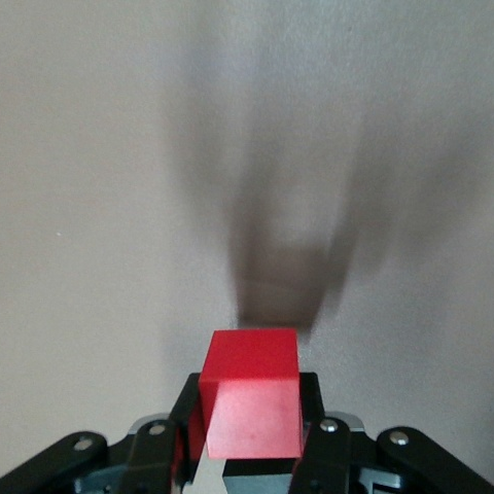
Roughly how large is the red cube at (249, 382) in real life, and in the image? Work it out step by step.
Real span ≈ 4.8 cm
Edge pixels: (248, 329), (252, 458)
Apparent span = sqrt((252 - 248)^2 + (458 - 329)^2) = 129 px
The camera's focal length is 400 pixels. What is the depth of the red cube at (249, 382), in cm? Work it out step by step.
Depth = focal length * real span / apparent span = 400 * 4.8 / 129 = 14.9 cm
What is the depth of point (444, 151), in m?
0.156
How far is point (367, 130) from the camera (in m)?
0.156
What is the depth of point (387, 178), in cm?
16.2
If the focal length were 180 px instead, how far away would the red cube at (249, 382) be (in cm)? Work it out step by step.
Depth = focal length * real span / apparent span = 180 * 4.8 / 129 = 6.7 cm
